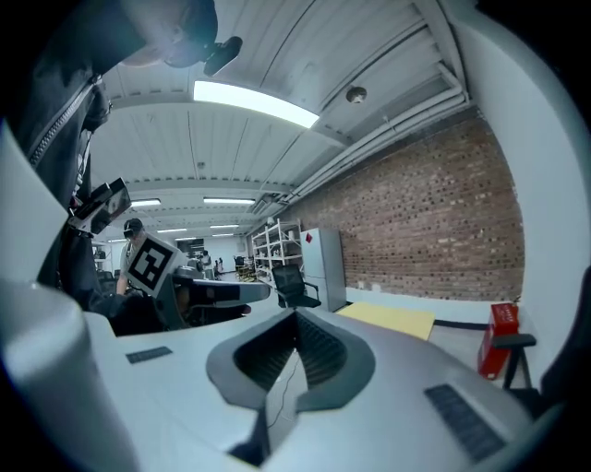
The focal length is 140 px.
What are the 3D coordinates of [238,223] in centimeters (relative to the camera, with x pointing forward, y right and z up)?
(497.7, -221.4, 52.6)

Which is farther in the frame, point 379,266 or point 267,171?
point 267,171

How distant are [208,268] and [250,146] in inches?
156.71

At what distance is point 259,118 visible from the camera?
1.22 meters

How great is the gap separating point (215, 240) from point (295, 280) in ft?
14.66

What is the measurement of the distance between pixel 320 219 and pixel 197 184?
2.63 meters

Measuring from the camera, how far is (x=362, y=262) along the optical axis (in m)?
2.14

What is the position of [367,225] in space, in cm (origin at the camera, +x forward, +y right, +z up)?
(202.9, 108.3, 18.9)

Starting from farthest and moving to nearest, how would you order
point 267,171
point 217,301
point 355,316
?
point 267,171, point 355,316, point 217,301

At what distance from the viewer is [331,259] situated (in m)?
2.23

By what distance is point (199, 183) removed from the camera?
2315 mm

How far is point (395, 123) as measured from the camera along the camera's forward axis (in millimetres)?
1100

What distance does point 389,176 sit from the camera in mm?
1643

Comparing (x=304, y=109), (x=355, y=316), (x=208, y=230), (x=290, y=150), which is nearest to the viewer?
(x=355, y=316)

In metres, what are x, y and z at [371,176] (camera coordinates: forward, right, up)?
(1.870, 1.128, 0.931)

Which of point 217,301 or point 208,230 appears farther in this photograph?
point 208,230

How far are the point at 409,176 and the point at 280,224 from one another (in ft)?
8.55

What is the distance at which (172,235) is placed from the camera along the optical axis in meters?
4.33

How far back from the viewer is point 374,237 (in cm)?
193.6

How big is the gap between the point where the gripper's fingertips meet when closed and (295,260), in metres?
3.70

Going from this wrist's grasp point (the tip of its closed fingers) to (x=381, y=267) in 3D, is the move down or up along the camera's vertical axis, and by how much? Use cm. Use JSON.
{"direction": "down", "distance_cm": 39.7}

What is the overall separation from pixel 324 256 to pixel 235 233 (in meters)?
4.25

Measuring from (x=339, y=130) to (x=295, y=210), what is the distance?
7.505 feet

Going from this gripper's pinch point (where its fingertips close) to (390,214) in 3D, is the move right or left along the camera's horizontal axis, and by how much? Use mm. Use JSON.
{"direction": "right", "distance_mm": 1289}

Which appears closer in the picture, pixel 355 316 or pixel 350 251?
pixel 355 316

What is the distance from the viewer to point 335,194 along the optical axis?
8.257 feet

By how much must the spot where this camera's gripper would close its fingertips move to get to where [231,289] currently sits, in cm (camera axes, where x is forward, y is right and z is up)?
(4.9, -7.4, -1.1)
